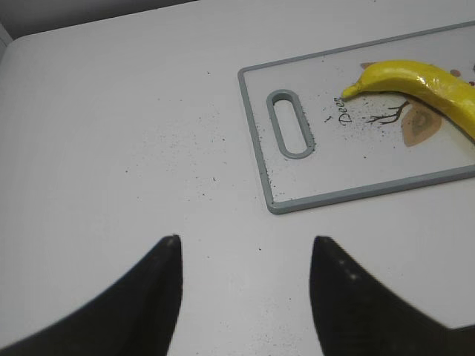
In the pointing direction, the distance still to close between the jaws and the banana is twelve inches.
